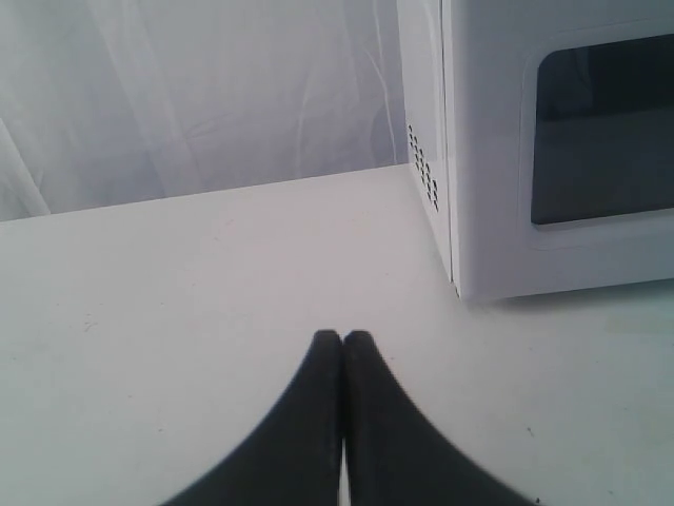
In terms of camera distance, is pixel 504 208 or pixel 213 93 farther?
pixel 213 93

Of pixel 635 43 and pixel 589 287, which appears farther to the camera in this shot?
pixel 589 287

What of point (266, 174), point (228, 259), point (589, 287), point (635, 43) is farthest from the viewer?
point (266, 174)

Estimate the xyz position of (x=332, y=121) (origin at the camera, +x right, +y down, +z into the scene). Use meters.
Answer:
(-0.003, -0.133, 0.640)

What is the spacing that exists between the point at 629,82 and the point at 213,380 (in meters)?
0.319

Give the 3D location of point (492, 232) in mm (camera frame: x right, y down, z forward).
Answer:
(98, 2, 325)

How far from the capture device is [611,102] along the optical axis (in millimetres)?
277

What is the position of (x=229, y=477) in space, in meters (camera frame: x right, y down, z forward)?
(-0.013, 0.031, 0.065)

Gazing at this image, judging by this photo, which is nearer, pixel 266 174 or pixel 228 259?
pixel 228 259

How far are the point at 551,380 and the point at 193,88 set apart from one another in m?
0.495

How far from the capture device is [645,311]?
35.1 cm

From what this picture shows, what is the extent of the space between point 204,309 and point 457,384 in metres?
0.216

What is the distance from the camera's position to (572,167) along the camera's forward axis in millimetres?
301

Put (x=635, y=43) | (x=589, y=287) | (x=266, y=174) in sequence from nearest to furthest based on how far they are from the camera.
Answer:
(x=635, y=43) → (x=589, y=287) → (x=266, y=174)

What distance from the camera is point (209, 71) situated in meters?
0.605

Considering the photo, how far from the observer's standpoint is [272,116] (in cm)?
63.8

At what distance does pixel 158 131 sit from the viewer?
0.655m

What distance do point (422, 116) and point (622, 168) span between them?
0.136 m

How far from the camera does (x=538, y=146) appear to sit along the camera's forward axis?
0.291 metres

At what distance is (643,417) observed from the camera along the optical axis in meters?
0.304

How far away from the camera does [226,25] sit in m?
0.572

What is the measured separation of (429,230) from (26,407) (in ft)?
1.161

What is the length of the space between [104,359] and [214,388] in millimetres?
106
